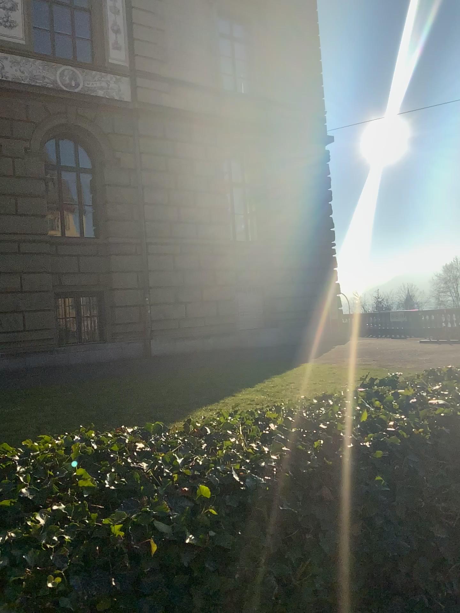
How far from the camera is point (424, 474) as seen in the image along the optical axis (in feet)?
5.59

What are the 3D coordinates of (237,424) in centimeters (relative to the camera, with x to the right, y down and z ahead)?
(3, 46, 186)

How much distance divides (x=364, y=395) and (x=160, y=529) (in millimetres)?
1319

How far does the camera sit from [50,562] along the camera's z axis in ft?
3.54

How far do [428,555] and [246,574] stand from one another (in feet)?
2.18

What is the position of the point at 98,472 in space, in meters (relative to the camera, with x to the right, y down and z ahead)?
(-0.37, 0.49, 1.46)

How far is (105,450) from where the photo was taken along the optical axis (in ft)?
5.24

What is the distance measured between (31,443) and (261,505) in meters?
0.77

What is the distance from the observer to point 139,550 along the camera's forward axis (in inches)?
45.6

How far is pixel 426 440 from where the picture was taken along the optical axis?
5.95 feet

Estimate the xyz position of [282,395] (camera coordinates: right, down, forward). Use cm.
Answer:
(26, 46, 246)

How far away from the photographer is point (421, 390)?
7.54 ft

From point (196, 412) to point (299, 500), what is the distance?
745 millimetres

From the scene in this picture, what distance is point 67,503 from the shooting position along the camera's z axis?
51.4 inches

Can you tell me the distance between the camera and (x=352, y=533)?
1.44 meters

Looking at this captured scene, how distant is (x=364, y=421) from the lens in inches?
73.9
